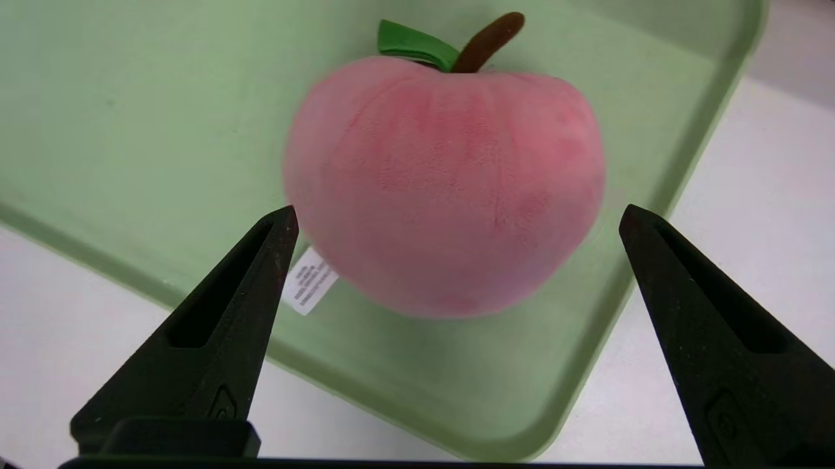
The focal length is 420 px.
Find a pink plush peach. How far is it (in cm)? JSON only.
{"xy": [445, 173], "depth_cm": 12.8}
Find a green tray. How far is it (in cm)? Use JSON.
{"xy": [154, 86], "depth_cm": 23.0}
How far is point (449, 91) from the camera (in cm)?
13.5
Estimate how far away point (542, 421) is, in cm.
21.6
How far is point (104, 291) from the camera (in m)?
0.24
